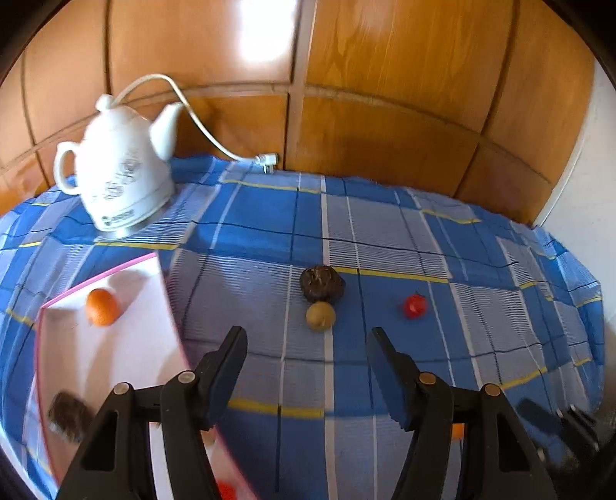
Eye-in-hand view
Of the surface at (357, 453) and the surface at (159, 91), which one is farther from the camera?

Looking at the surface at (159, 91) and the surface at (357, 453), the one further back is the surface at (159, 91).

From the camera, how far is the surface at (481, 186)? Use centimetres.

In camera coordinates, the surface at (481, 186) has a depth of 42.1 cm.

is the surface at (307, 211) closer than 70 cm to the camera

yes

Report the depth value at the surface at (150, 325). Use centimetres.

The distance between the lens and the surface at (150, 325) is 18.6 cm.

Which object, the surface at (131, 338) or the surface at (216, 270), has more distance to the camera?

Out of the surface at (131, 338) and the surface at (216, 270), the one further from the camera is the surface at (216, 270).

